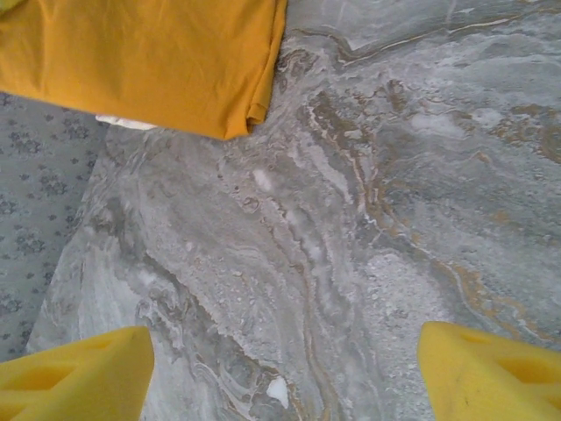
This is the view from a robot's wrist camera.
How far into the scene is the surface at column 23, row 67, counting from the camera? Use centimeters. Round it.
~32 centimeters
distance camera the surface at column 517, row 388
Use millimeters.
~62 millimeters
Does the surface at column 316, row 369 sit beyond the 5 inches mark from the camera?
yes
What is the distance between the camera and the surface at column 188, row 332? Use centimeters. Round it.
~33 centimeters
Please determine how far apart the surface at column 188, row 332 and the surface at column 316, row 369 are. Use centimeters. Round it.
~15 centimeters
